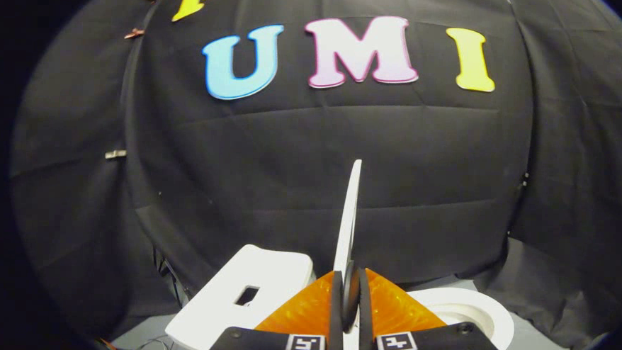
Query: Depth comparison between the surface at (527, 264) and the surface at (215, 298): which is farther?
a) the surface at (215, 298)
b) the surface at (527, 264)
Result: b
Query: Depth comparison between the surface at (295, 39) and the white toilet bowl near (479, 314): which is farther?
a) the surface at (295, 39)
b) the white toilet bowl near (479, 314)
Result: a
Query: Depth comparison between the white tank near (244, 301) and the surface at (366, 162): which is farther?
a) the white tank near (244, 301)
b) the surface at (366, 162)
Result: b
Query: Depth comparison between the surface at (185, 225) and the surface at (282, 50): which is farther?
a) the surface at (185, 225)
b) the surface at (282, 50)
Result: a
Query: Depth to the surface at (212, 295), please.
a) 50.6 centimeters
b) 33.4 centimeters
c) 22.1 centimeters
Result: b
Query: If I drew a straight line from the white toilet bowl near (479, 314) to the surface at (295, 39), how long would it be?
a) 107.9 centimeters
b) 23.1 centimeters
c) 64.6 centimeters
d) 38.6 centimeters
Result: a
